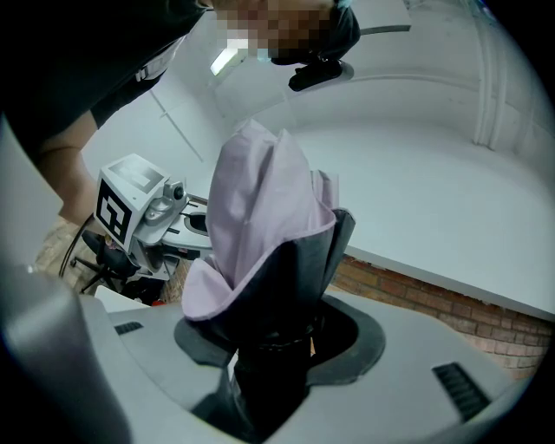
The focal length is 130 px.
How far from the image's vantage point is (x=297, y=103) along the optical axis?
144.8 centimetres

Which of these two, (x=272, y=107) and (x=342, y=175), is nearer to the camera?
(x=342, y=175)

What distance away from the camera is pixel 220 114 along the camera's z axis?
7.153ft

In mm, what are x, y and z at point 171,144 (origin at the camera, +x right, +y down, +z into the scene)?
(-1954, -1406, 1745)

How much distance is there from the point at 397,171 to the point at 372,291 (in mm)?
655

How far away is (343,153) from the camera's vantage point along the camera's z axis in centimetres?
85.4

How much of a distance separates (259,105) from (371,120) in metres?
1.731

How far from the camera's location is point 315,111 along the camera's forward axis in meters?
1.413

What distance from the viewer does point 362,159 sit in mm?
733

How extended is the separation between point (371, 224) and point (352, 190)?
22.5cm

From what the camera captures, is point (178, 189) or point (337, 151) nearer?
point (178, 189)

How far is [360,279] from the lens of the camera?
19.12 inches

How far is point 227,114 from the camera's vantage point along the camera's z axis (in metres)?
2.192

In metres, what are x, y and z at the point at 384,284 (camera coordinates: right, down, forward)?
(0.437, 0.261, 0.425)

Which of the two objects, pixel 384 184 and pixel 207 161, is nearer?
pixel 384 184

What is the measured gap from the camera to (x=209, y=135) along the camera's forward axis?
7.233 ft

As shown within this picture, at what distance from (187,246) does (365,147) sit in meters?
1.166
